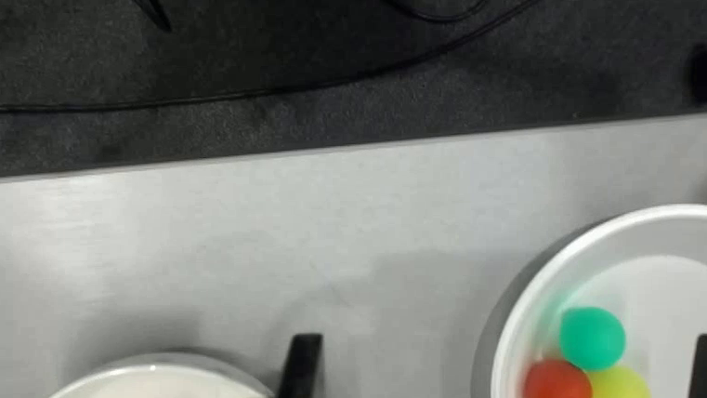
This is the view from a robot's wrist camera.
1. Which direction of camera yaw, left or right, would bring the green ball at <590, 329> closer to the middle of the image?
right
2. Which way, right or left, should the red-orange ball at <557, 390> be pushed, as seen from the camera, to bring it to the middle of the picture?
left
